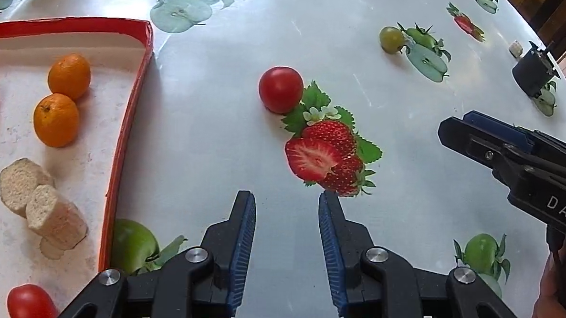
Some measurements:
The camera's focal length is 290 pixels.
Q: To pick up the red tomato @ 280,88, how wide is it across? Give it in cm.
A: 3.2 cm
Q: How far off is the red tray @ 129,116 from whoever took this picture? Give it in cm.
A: 16.0 cm
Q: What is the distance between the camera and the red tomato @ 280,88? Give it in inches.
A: 7.8 in
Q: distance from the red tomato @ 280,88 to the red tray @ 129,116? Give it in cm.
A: 10.0 cm
